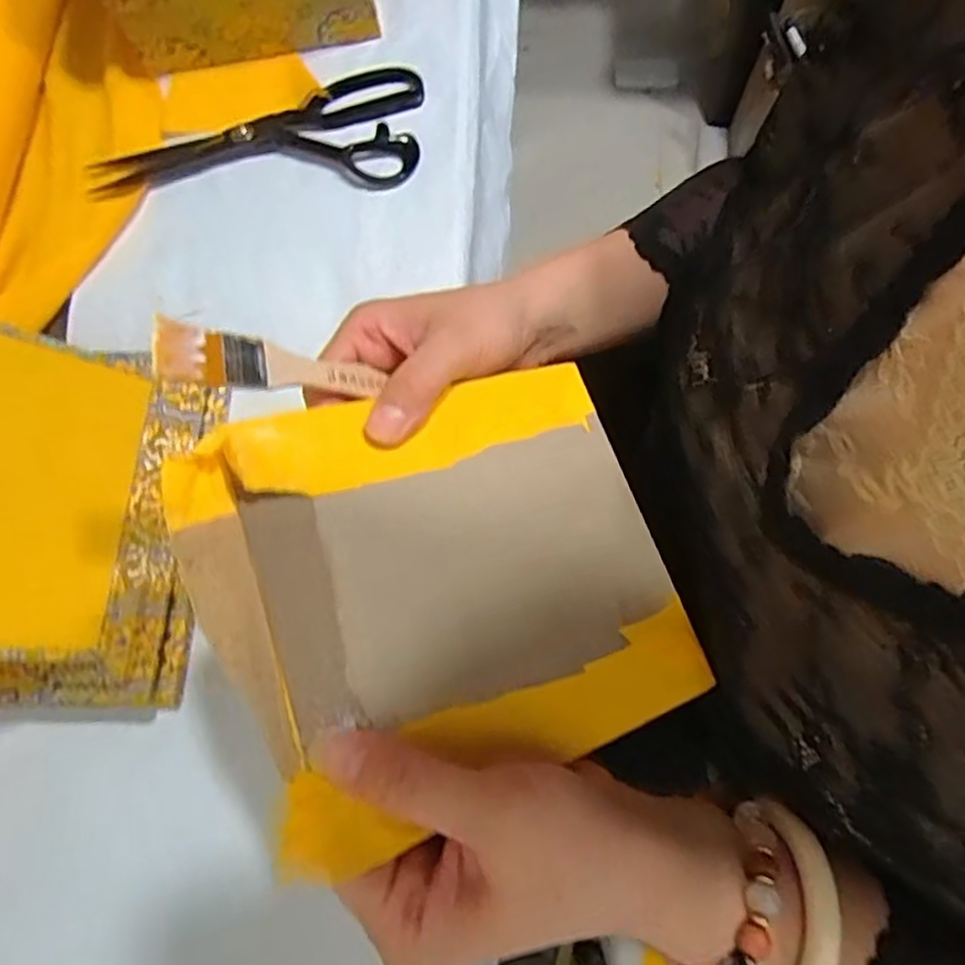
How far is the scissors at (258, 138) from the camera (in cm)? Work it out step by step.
Opposite edges: (90, 170), (417, 168)
Real size across the line of sight ≈ 23.9 cm
Size in the image = √((417 − 90)² + (170 − 168)²) = 327 px
Focal length ≈ 700 px
Depth = focal length × real size / size in the image = 700 × 23.9 / 327 = 51.2 cm
